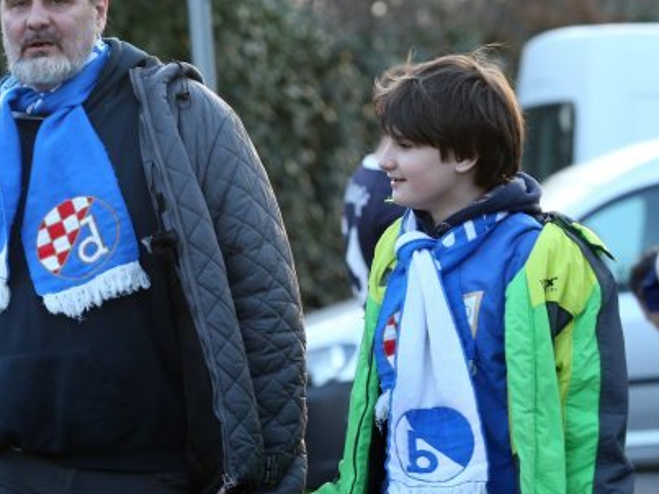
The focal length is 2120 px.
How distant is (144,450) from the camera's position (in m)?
4.41

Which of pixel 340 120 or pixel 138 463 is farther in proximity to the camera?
pixel 340 120

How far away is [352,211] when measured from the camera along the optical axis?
23.2 ft

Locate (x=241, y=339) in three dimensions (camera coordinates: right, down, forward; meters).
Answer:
(-0.18, 0.19, 4.39)

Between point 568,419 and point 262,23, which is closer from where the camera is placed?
point 568,419

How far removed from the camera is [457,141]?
4122mm

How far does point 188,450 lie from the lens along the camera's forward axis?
4404 millimetres

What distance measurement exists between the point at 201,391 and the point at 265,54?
526 inches

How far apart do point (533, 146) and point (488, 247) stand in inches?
502

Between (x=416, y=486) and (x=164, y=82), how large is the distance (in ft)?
3.58

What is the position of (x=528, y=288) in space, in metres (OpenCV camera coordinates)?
(0.37, 0.08, 3.94)

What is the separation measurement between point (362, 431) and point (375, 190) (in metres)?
2.81

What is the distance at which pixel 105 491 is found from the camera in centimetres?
438

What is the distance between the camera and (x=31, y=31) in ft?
14.9

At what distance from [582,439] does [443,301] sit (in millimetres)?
358

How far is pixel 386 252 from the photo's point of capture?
4239mm

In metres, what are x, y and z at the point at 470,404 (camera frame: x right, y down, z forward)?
(0.26, 0.29, 3.96)

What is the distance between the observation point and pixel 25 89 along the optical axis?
4.66 m

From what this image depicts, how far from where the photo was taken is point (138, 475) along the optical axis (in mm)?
4400

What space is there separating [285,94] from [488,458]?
14.1 metres

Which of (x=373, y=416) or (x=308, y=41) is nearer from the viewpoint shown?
(x=373, y=416)
